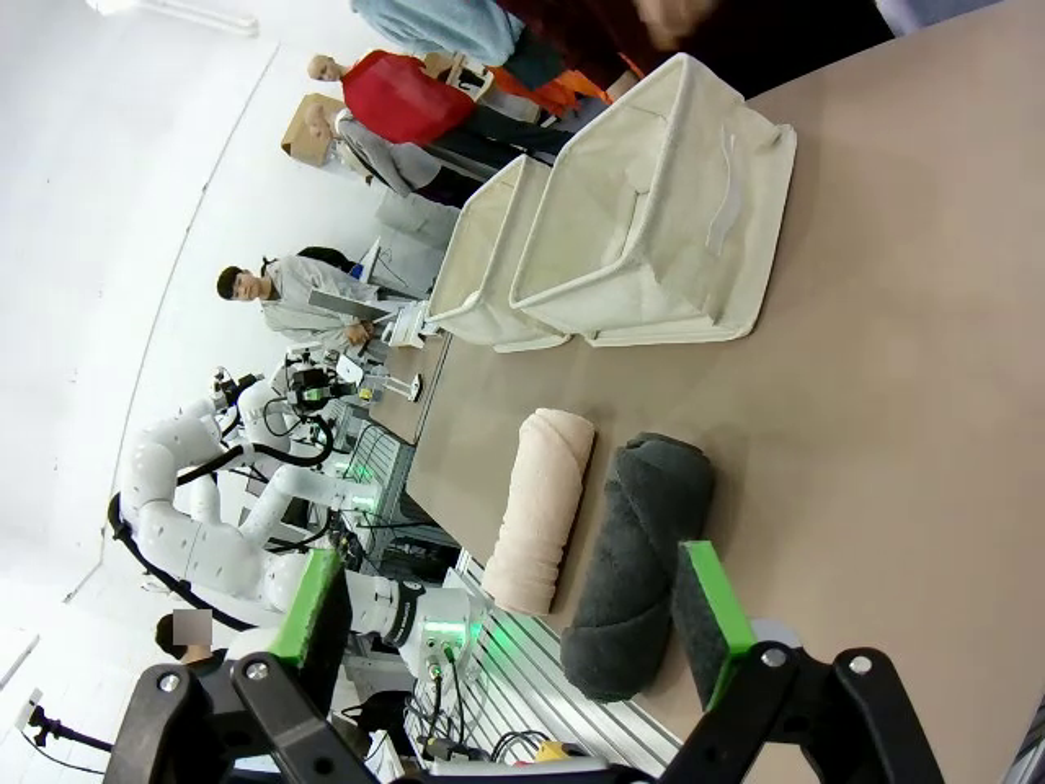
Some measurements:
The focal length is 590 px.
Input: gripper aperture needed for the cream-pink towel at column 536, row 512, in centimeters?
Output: Approx. 7.5 centimeters.
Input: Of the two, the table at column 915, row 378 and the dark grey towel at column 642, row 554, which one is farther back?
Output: The dark grey towel.
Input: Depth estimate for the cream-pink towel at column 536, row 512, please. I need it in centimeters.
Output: Approx. 59.3 centimeters.
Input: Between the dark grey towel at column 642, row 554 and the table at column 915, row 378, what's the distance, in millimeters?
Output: Approx. 226 millimeters.
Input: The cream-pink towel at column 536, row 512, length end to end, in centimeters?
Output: Approx. 21.3 centimeters.
